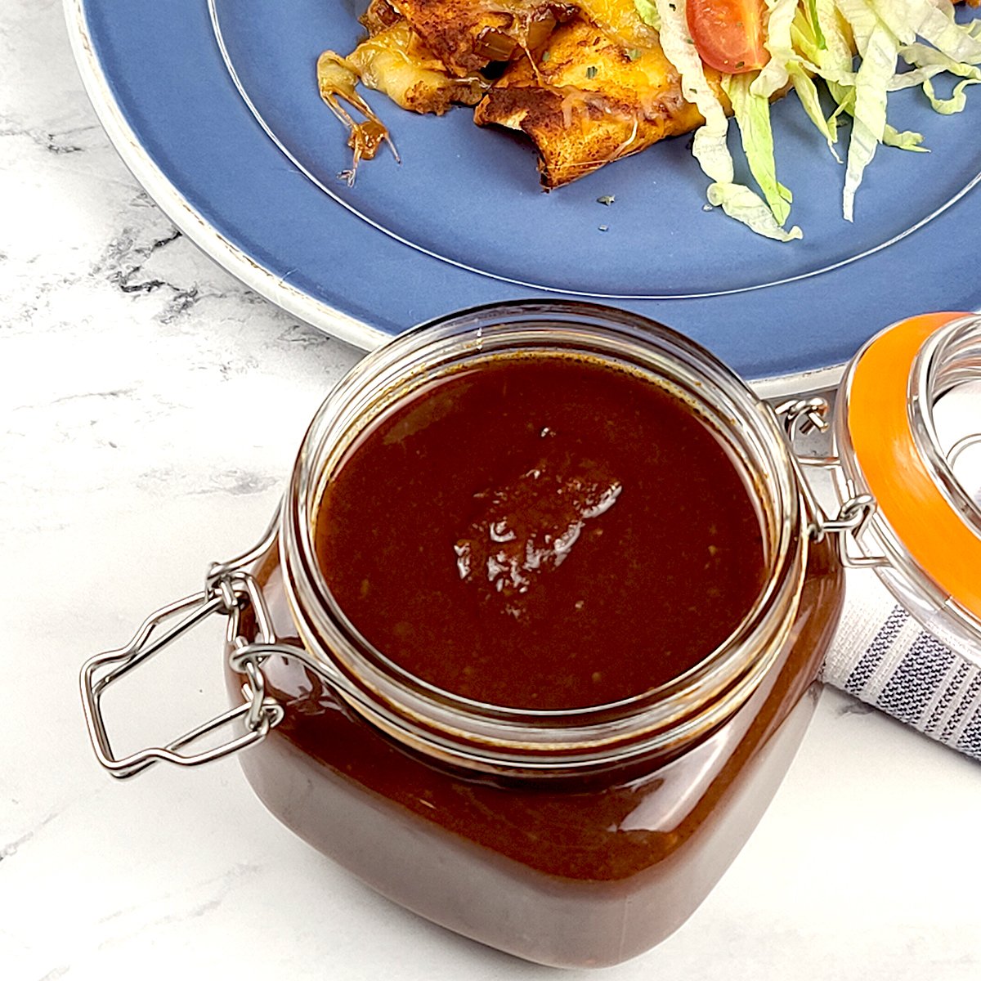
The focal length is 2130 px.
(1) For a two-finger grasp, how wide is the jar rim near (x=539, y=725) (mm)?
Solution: About 96 mm.
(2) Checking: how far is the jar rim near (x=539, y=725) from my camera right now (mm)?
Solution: About 377 mm.
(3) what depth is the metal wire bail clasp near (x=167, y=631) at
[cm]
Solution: About 41.6 cm.
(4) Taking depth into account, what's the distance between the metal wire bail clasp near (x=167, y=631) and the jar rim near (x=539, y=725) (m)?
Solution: About 0.083 m.
